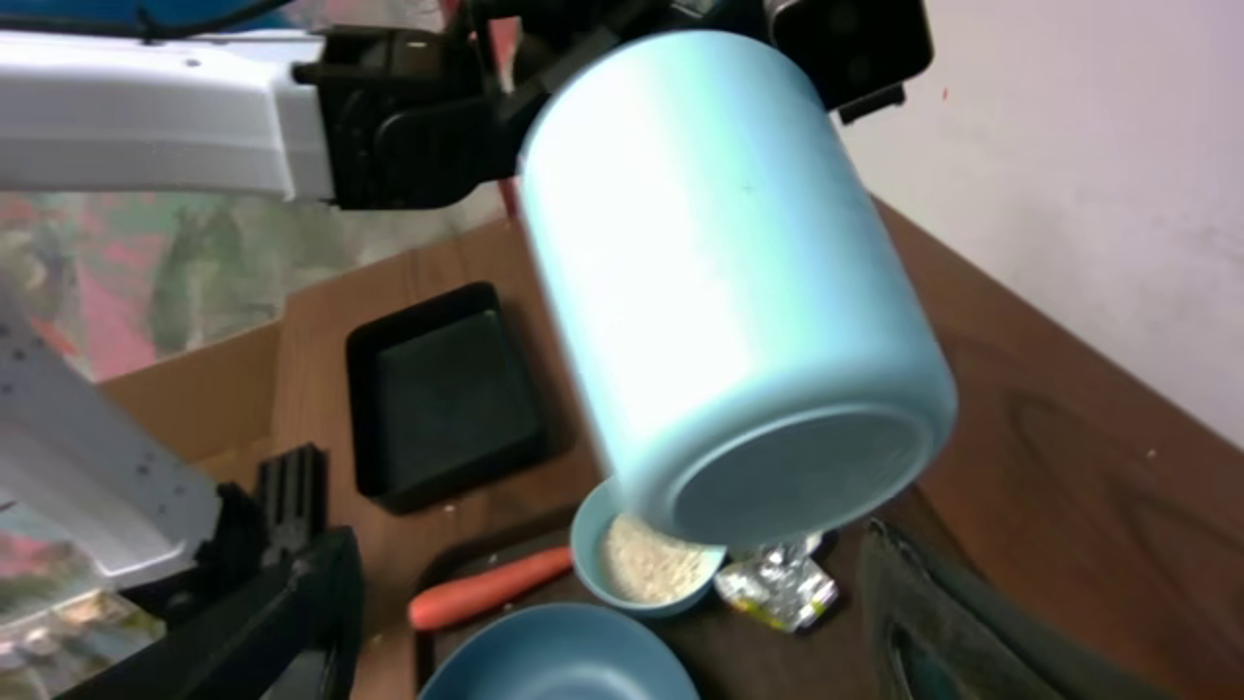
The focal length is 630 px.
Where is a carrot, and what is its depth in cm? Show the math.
Position in the image: (459, 599)
Edge pixels: (408, 616), (570, 562)
Apparent size = √((570 - 408)² + (616 - 562)²) = 171 px
Physical size ≈ 13.2 cm
Distance = focal length × physical size / apparent size = 630 × 13.2 / 171 = 48.6 cm
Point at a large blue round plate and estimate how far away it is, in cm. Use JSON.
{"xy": [558, 652], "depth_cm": 44.8}
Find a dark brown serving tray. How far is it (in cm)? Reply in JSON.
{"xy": [749, 662], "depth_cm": 44.2}
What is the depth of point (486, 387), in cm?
69.4
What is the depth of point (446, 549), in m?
0.557
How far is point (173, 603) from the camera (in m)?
0.396
